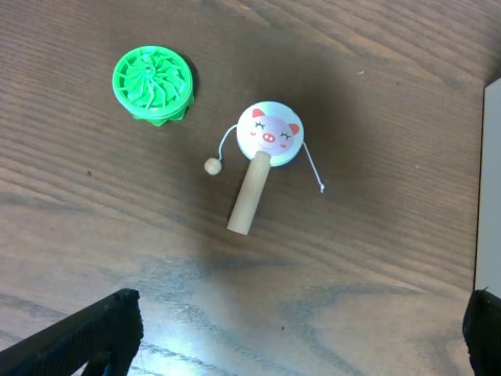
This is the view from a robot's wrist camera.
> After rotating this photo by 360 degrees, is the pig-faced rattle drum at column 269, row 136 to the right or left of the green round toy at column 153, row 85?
right
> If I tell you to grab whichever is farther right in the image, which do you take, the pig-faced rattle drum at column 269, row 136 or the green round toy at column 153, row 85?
the pig-faced rattle drum
